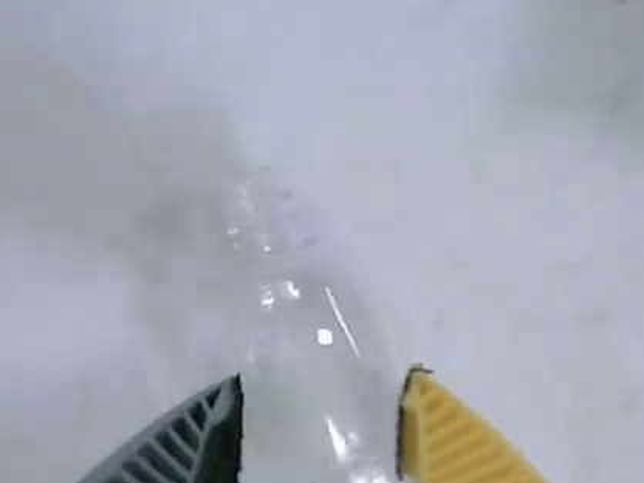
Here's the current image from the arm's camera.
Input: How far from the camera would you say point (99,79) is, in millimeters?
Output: About 144 millimeters
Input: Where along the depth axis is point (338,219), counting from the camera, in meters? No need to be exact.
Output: About 0.15 meters
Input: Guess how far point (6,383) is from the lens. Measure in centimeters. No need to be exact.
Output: About 16 centimeters
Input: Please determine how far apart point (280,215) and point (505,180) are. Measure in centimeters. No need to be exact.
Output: About 5 centimeters
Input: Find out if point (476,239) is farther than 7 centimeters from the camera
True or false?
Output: True
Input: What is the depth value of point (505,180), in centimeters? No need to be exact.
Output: About 15 centimeters
